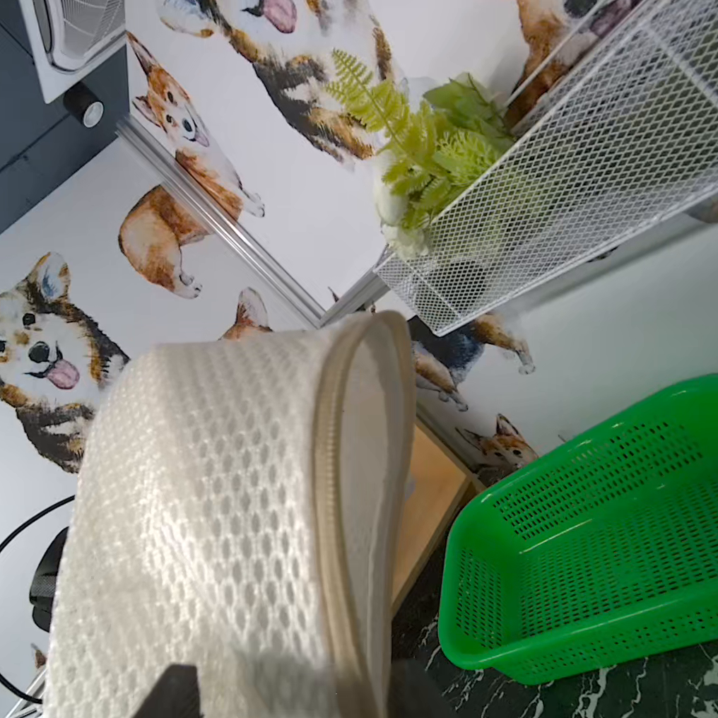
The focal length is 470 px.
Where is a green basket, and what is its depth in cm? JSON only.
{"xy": [629, 528], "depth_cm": 58.6}
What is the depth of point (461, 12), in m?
0.42
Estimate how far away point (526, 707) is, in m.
0.55
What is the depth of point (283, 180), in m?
0.75
